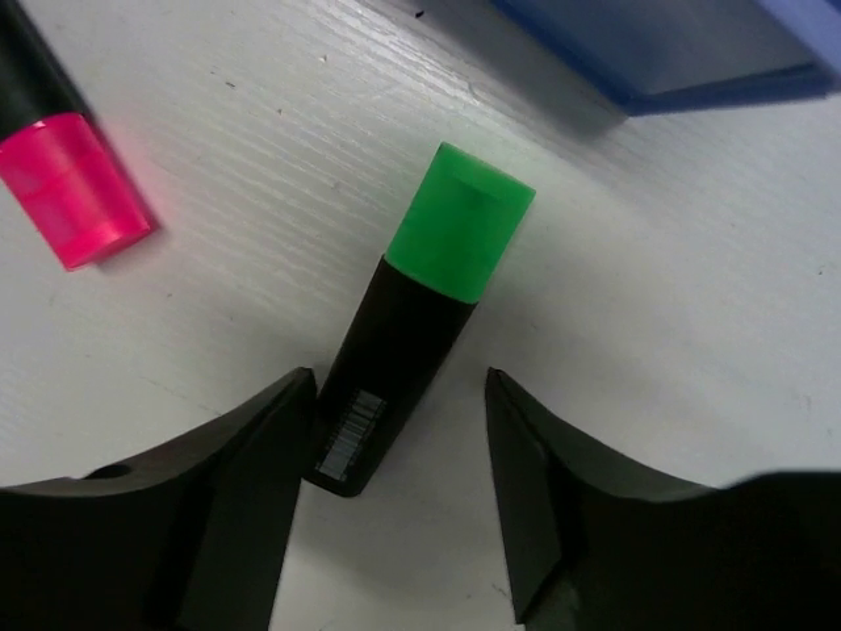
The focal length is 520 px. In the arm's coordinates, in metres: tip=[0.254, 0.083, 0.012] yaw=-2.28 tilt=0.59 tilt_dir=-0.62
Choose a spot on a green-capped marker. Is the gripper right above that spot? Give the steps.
Green-capped marker: at (421, 303)
Spot straight below the gripper: (399, 380)
Offset right in the picture ≈ 0.006 m
Offset up in the picture ≈ 0.026 m
Picture right, in the arm's axes = (cos(yaw), sin(yaw)) = (cos(-2.28), sin(-2.28)) = (-0.651, -0.759)
Picture up, in the arm's axes = (-sin(yaw), cos(yaw)) = (0.759, -0.651)
Move = offset right * picture right + offset up * picture up = 0.006 * (-0.651, -0.759) + 0.026 * (0.759, -0.651) = (0.016, -0.021) m
Target = tip + move = (0.254, 0.083) + (0.016, -0.021) = (0.270, 0.062) m
Length of the move = sqrt(0.016^2 + (-0.021)^2) = 0.026 m
Lined up (within 0.02 m)? 0.026 >= 0.02, so no
